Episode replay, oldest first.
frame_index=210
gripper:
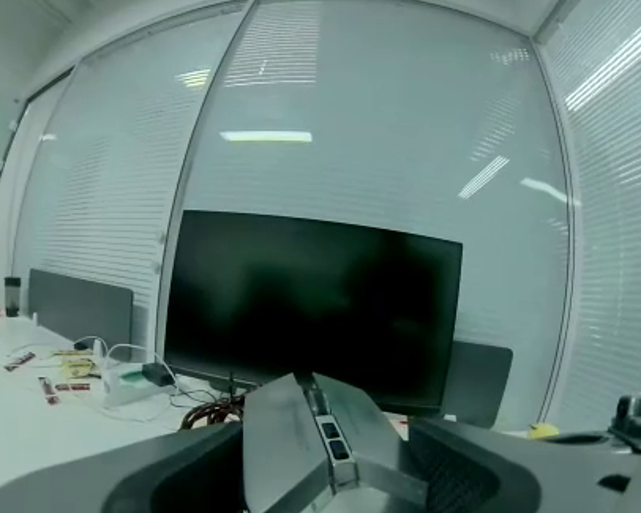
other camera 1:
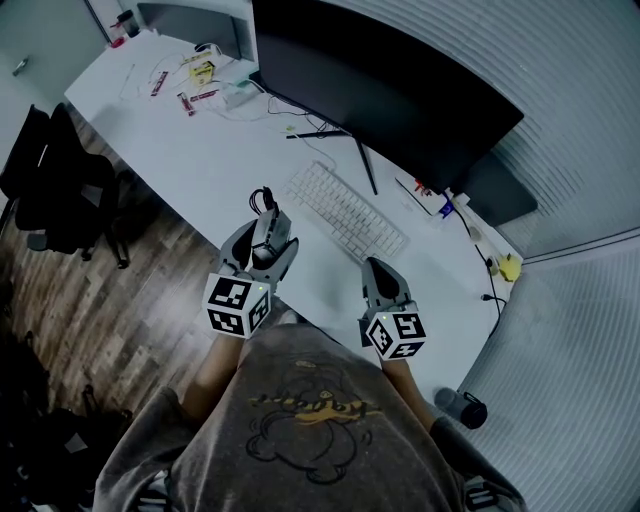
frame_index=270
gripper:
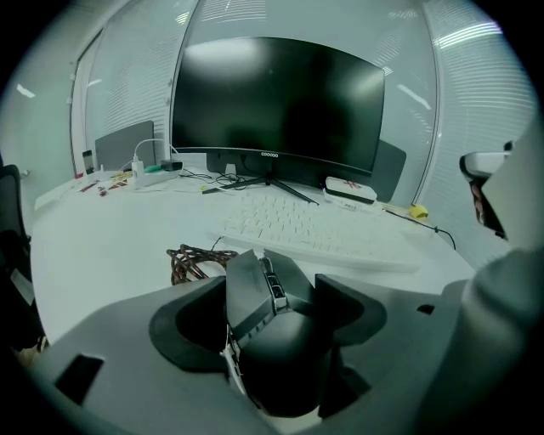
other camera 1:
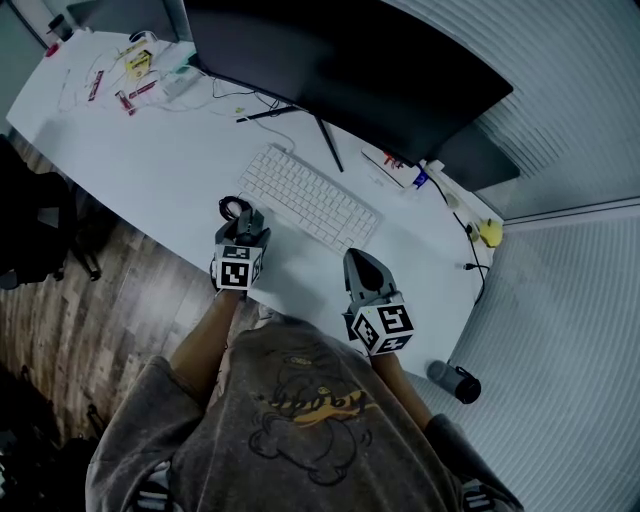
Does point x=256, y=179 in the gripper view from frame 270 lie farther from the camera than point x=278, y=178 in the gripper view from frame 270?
no
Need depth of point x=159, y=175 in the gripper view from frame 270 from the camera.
35.8 cm
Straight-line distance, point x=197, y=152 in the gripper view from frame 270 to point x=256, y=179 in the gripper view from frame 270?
19.4 cm
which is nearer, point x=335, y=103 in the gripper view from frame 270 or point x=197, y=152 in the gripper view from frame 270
point x=335, y=103 in the gripper view from frame 270
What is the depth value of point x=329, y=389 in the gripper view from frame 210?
8.9 cm
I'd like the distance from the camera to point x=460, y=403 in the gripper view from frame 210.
47.8 cm
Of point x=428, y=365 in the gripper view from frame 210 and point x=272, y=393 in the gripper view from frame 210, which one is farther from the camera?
point x=428, y=365 in the gripper view from frame 210
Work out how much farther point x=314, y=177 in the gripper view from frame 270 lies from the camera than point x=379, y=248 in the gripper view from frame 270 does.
27.9 cm
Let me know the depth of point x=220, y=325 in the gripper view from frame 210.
45.2 cm
